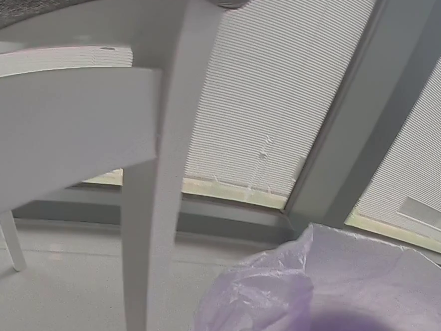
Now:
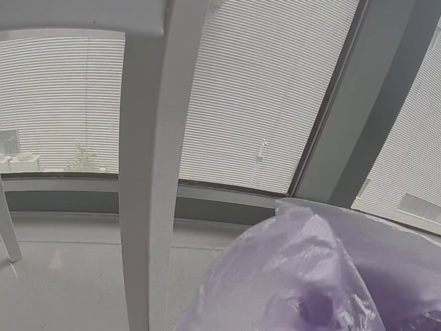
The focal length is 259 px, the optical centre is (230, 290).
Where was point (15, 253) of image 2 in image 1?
[20, 263]
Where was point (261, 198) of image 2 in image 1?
[259, 214]
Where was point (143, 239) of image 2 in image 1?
[141, 295]
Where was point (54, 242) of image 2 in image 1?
[58, 251]
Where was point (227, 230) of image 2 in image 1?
[224, 244]
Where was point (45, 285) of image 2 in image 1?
[50, 295]
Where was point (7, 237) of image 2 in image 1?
[13, 248]
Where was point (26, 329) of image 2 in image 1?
out of view
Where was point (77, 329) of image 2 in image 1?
out of view
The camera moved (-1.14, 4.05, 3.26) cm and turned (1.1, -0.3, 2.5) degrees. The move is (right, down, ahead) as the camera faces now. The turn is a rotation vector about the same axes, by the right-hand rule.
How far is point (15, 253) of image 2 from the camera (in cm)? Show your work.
In image 1: (20, 263)
Lens distortion: too large to triangulate
Estimated depth ~ 39.0 cm
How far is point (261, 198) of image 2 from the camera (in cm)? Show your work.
In image 1: (259, 214)
Lens distortion: small
Corrected for the turn = (259, 214) rotated by (-1.1, 0.3, -2.5) degrees = (257, 218)
Shift in y = 218 - 198 = 20 px
Pixels from centre = 218 - 290 = -72 px
Depth = (focal length * move down - pixels from centre * move ahead) / shift = (259 * 4.05 - (-72) * 3.26) / 20 = (1048.95 - (-234.72)) / 20 = 1283.67 / 20 = 64.2 cm
